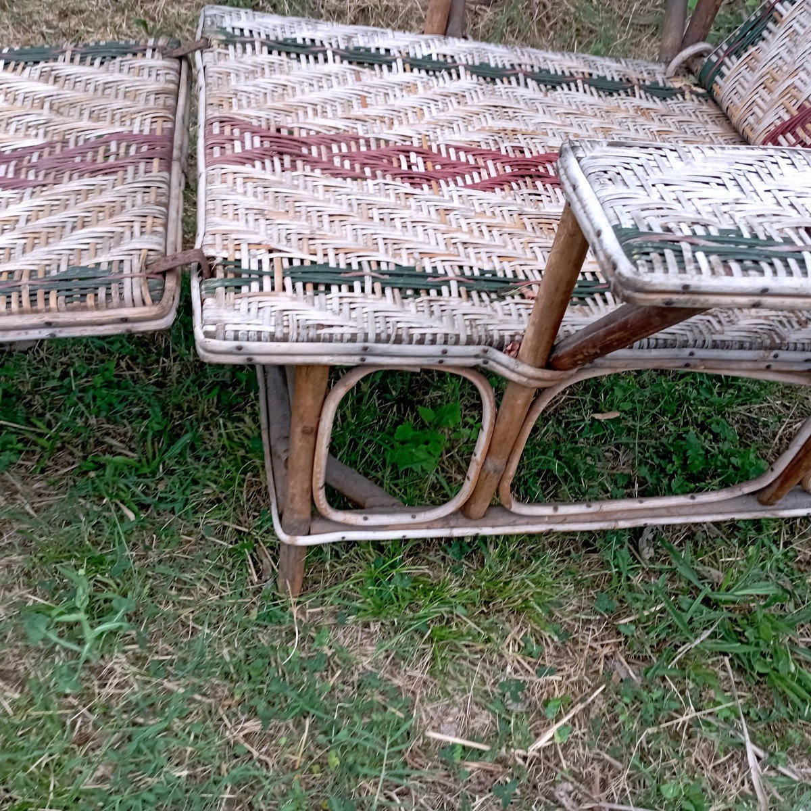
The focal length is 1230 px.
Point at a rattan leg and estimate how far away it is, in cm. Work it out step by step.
Pixel: (532, 356)
Opposite edges: (474, 519), (576, 219)
Span in the image = sqrt((576 - 474)**2 + (519 - 219)**2) = 317 px
True span ~ 32.6 cm
Distance from the camera = focal length * true span / span in the image = 1230 * 32.6 / 317 = 126.5 cm
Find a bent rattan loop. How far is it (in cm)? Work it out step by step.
Pixel: (403, 510)
Opposite edges: (312, 482), (494, 422)
Span in the image = sqrt((494 - 312)**2 + (482 - 422)**2) = 192 px
True span ~ 21.8 cm
Distance from the camera = focal length * true span / span in the image = 1230 * 21.8 / 192 = 139.7 cm
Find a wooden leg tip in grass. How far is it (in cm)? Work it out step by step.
Pixel: (291, 569)
Opposite edges: (289, 596), (292, 546)
Span in the image = sqrt((292 - 289)**2 + (596 - 546)**2) = 50 px
True span ~ 6.2 cm
Distance from the camera = focal length * true span / span in the image = 1230 * 6.2 / 50 = 152.5 cm
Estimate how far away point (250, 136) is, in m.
1.45
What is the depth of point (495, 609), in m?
1.58
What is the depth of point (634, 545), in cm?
168.2
